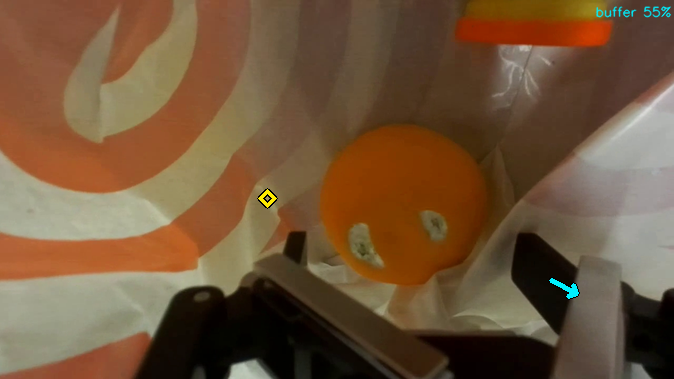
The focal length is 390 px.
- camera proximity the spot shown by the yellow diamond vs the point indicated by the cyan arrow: the point indicated by the cyan arrow
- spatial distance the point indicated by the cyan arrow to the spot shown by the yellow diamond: 16.3 centimeters
